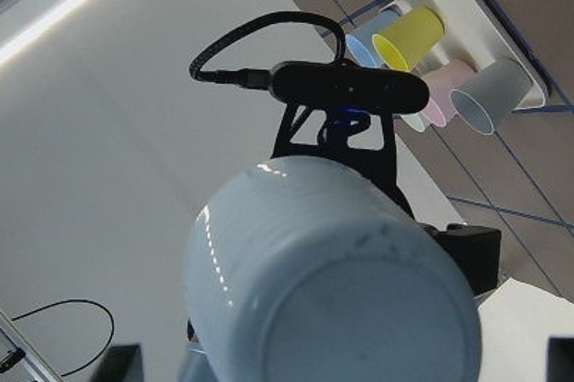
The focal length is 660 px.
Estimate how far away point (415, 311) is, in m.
0.144
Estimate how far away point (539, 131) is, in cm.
93.1
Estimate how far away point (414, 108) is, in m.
0.359
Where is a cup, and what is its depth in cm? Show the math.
Location: (493, 93)
Edges: (463, 119), (522, 70)
Size in pixels = sqrt((522 - 463)^2 + (119 - 70)^2) = 77 px
True size: about 10.2 cm
Distance from the camera = focal length * true size / size in pixels = 660 * 10.2 / 77 = 87.4 cm
